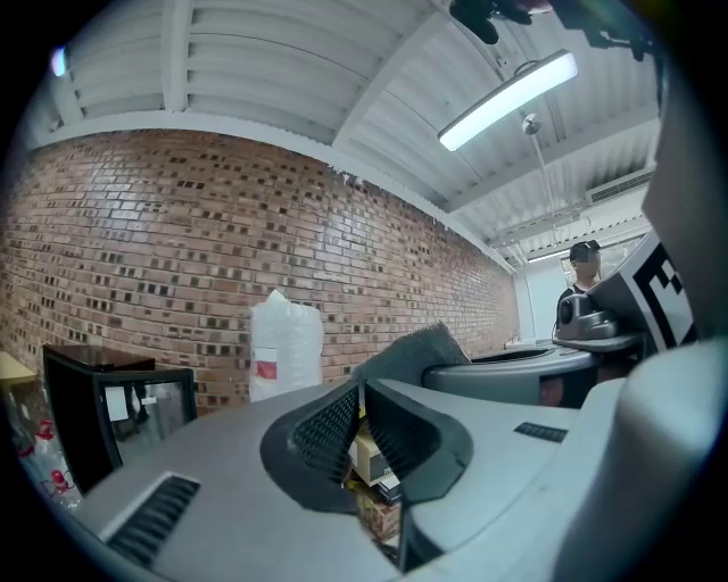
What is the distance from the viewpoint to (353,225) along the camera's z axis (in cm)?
111.0

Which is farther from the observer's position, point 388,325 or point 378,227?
point 378,227

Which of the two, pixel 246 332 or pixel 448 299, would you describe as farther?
pixel 448 299

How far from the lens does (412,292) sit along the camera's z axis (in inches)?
51.44

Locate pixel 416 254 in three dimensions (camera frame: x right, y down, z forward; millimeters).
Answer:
(452, -305, 1451)

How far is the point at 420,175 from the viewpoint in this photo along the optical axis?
1744mm

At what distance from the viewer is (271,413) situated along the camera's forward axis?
0.195 feet

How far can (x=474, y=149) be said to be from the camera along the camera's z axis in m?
1.336

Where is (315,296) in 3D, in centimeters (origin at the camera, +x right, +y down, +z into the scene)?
(-26.0, 3.9, 87.6)

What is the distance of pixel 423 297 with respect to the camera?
137.8cm

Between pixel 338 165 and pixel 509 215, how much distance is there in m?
2.889

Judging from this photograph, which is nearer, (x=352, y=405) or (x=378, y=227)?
(x=352, y=405)

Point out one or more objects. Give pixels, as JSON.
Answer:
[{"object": "cloth", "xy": [420, 347]}, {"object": "person", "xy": [582, 274]}]

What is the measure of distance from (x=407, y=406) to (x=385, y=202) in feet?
4.974

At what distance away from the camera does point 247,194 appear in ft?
2.455

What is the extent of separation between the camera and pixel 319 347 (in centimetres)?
55.2

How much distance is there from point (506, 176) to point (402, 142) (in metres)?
1.307

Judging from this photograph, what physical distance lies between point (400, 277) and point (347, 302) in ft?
1.638
